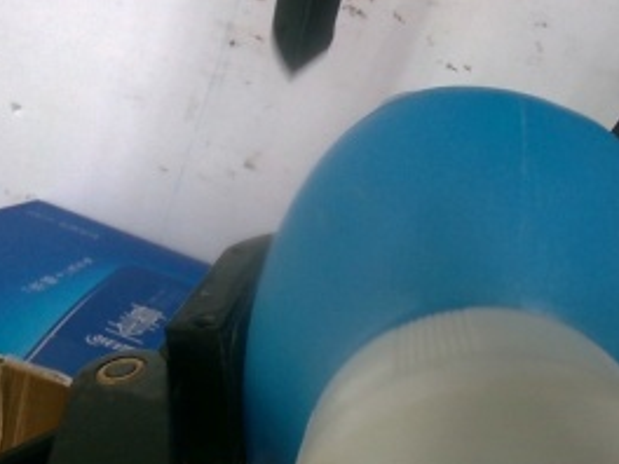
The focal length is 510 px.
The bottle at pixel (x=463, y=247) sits 7.2 centimeters from the camera.
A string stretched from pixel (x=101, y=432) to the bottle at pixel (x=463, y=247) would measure 5.6 centimeters.
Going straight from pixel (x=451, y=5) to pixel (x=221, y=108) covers 15.8 centimeters.
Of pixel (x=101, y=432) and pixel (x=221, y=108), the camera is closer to pixel (x=101, y=432).
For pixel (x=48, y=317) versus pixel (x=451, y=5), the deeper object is pixel (x=451, y=5).
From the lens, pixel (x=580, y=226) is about 7.3 centimeters away.
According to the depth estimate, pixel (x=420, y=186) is 7.7 centimeters from the camera.
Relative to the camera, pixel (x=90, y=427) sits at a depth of 7.2 centimeters.
